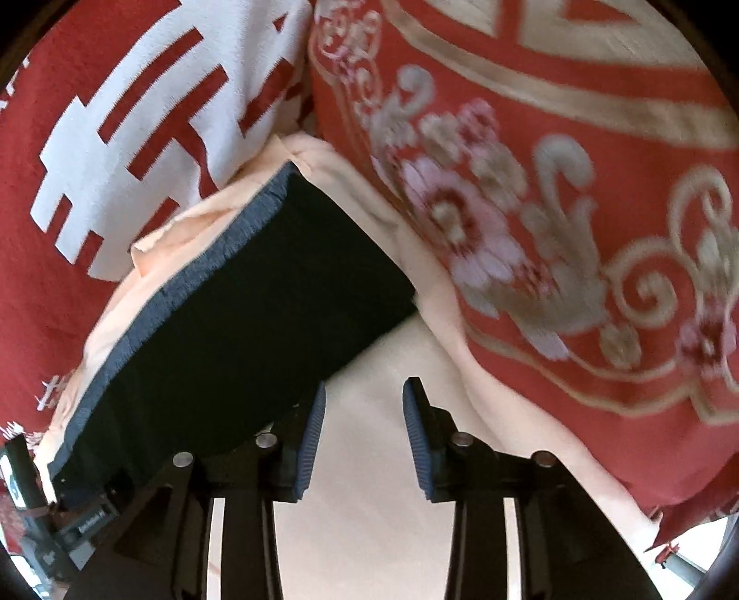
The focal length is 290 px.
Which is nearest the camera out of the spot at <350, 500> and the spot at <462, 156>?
The spot at <462, 156>.
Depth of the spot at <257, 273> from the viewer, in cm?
18.6 cm.
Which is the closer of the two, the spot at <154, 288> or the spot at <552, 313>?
The spot at <552, 313>.
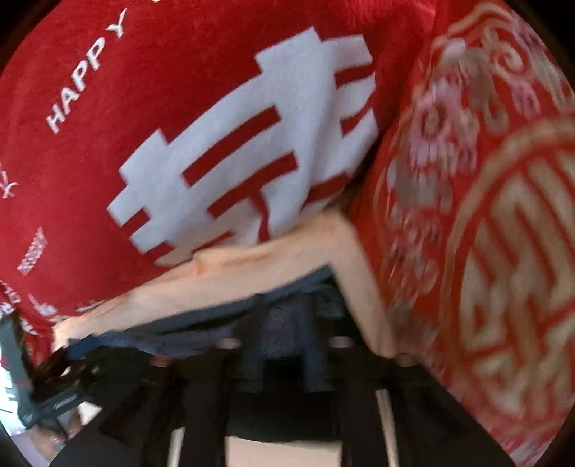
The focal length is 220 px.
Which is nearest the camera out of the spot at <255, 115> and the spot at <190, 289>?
The spot at <255, 115>.
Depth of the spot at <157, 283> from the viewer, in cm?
33.3 cm.
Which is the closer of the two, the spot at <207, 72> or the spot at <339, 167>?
The spot at <207, 72>.
